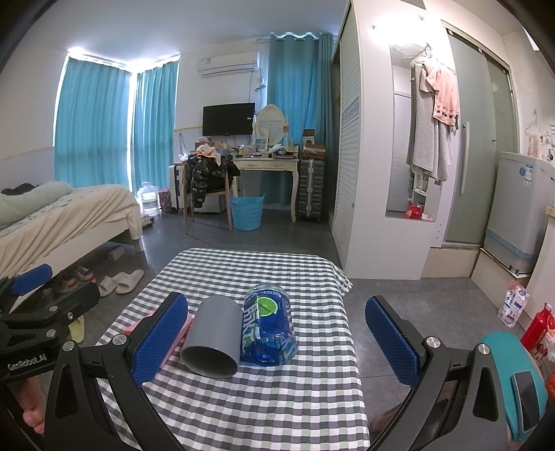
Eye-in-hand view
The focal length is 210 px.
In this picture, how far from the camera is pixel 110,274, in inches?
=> 47.9 inches.
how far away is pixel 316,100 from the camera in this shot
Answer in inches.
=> 91.7 inches.
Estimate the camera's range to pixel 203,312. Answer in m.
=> 0.263 meters.
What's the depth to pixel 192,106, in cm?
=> 257.7 centimeters.
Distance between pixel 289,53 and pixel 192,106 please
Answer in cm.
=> 157.1 centimeters.
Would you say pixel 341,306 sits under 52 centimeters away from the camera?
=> Yes.
